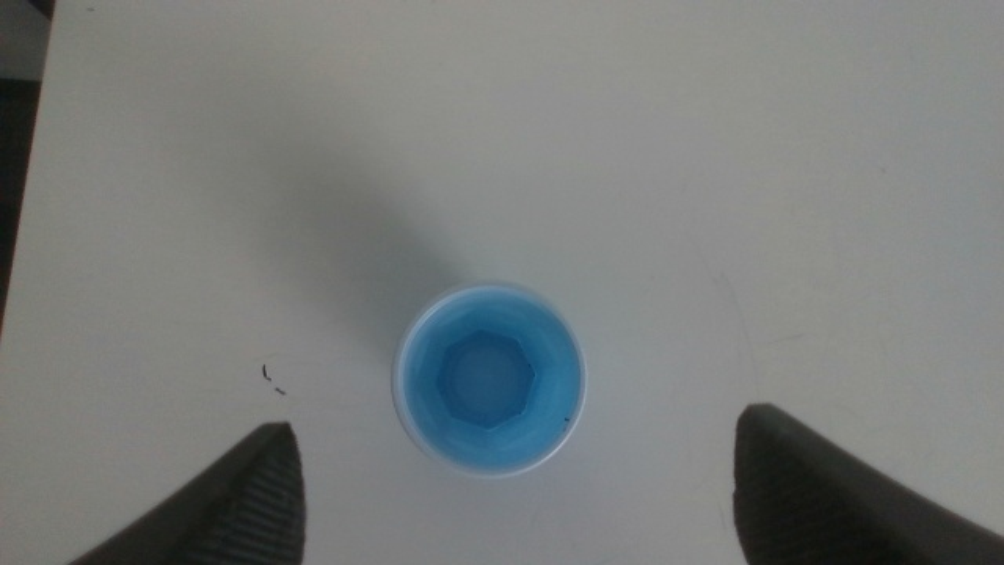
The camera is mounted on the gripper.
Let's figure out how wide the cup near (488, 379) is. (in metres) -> Just about 0.070 metres.
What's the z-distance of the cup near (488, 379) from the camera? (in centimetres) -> I'd say 34.0 centimetres.
